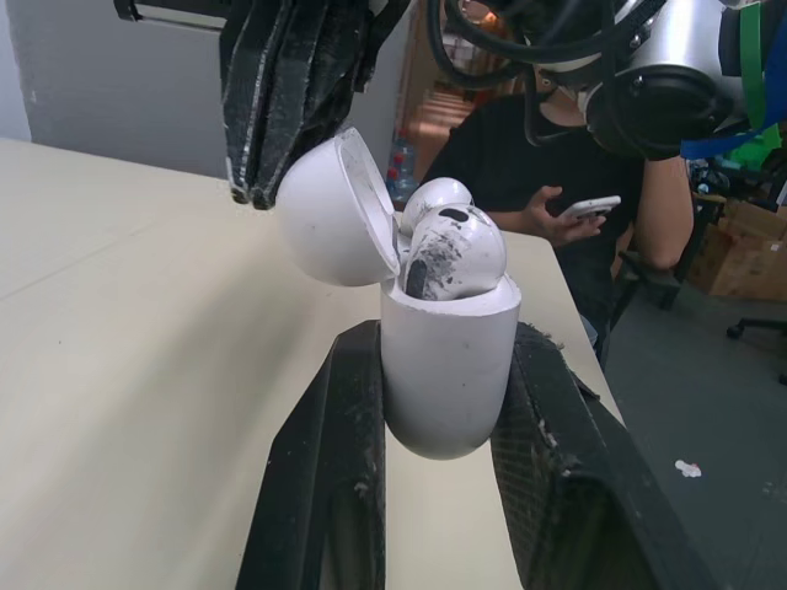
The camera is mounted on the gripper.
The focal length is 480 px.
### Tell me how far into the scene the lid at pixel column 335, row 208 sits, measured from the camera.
6.3 cm.

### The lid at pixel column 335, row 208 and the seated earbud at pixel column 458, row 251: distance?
1.7 cm.

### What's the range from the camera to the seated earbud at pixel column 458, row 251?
6.5 cm.

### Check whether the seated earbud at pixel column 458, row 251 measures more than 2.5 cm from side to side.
No.

